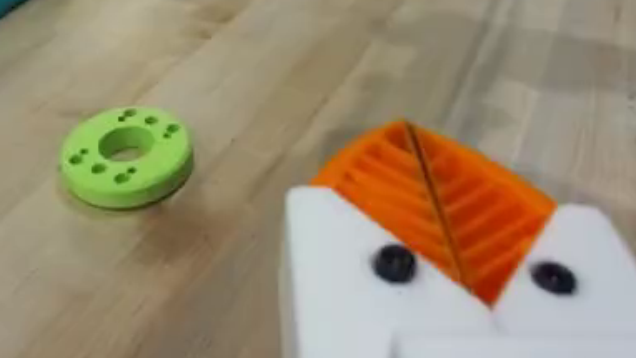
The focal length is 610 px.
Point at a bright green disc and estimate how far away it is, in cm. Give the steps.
Position in the image: (125, 149)
Opposite edges: (62, 157), (192, 157)
Span in pixels = 192 - 62 = 130 px
Real span ~ 8.7 cm
Distance = focal length * real span / span in pixels = 610 * 8.7 / 130 = 40.8 cm
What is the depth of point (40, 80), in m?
0.513
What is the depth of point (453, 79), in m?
0.510
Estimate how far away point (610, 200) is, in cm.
40.0
